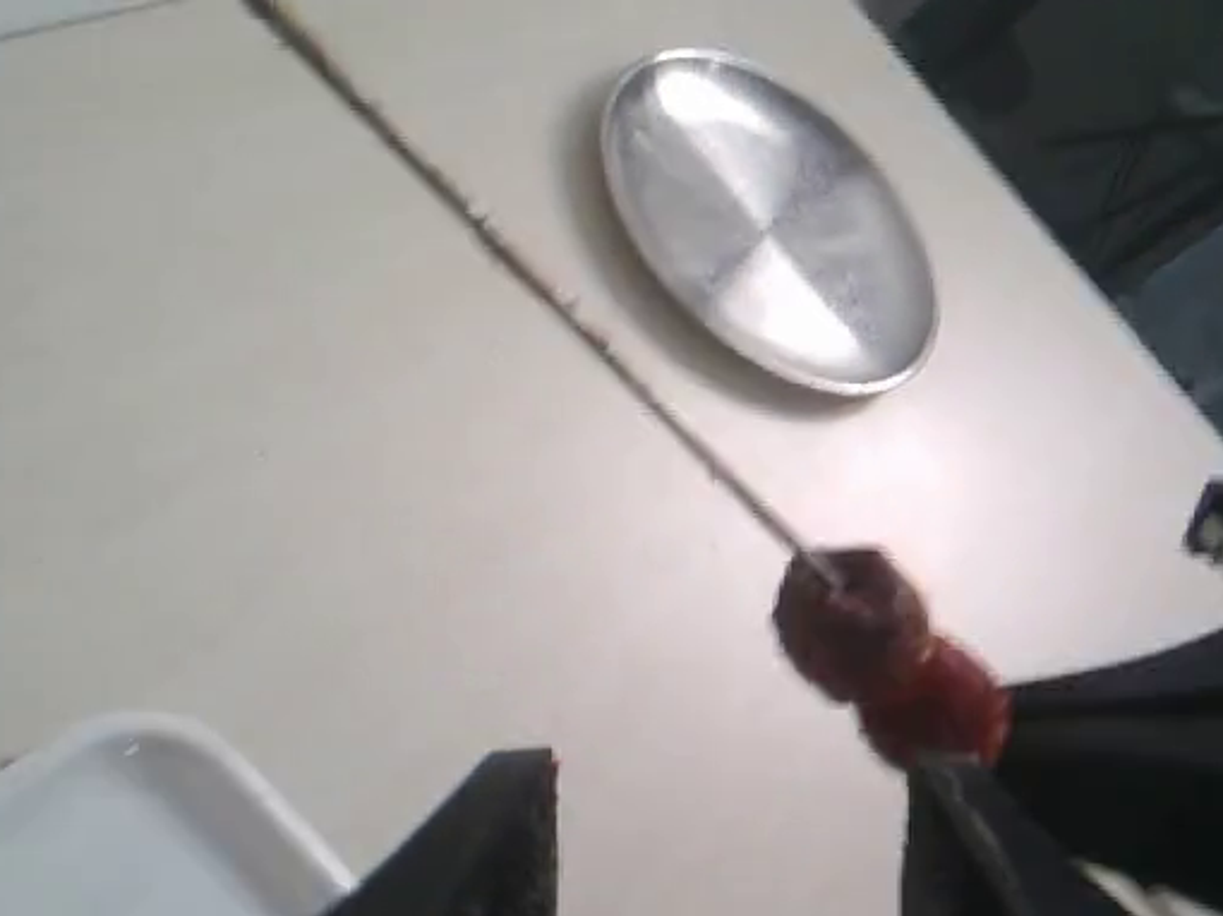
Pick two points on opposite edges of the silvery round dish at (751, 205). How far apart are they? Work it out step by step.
Real size ≈ 19.9 cm
Opposite edges: (624, 79), (914, 368)
Apparent size = √((914 − 624)² + (368 − 79)²) = 409 px
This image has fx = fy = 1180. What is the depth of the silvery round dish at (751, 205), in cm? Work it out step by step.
Depth = focal length × real size ÷ apparent size = 1180 × 19.9 ÷ 409 = 57.4 cm
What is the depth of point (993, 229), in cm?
72.9
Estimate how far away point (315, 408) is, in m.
0.406
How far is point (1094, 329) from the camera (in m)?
0.745
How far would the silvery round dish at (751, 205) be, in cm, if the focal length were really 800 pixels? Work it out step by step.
Depth = focal length × real size ÷ apparent size = 800 × 19.9 ÷ 409 = 38.9 cm
